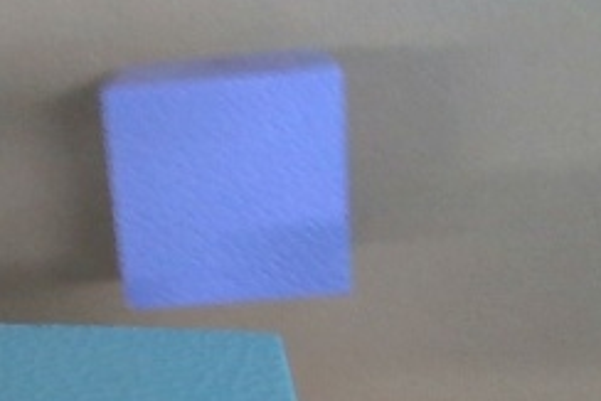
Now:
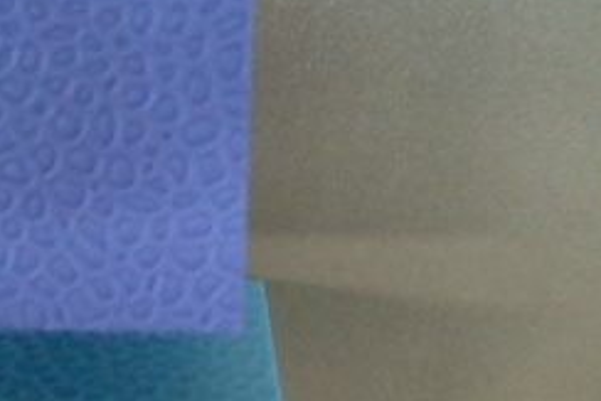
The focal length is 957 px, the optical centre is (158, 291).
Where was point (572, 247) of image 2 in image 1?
[516, 235]
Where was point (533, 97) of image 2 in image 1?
[484, 157]
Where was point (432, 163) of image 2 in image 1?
[433, 197]
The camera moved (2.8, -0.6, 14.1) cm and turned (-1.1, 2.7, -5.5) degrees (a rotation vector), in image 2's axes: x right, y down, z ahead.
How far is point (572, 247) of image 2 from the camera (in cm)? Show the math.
Same point in image 1: (516, 235)
Lens distortion: small
With the camera's turn undone = (516, 235) rotated by (1.1, -2.7, 5.5) degrees = (470, 250)
Parallax in x = 470 - 572 = -102 px
Pixels from centre = 470 - 158 = 312 px
Depth = (focal length * move right - pixels from centre * move ahead) / parallax = (957 * 2.8 - 312 * 14.1) / (-102) = (2679.6 - 4399.2) / (-102) = -1719.6 / (-102) = 16.9 cm
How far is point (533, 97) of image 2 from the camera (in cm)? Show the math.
Same point in image 1: (484, 157)
Lens distortion: small
With the camera's turn undone = (484, 157) rotated by (1.1, -2.7, 5.5) degrees = (447, 170)
Parallax in x = 447 - 533 = -86 px
Pixels from centre = 447 - 158 = 289 px
Depth = (focal length * move right - pixels from centre * move ahead) / parallax = (957 * 2.8 - 289 * 14.1) / (-86) = (2679.6 - 4074.9) / (-86) = -1395.3 / (-86) = 16.2 cm
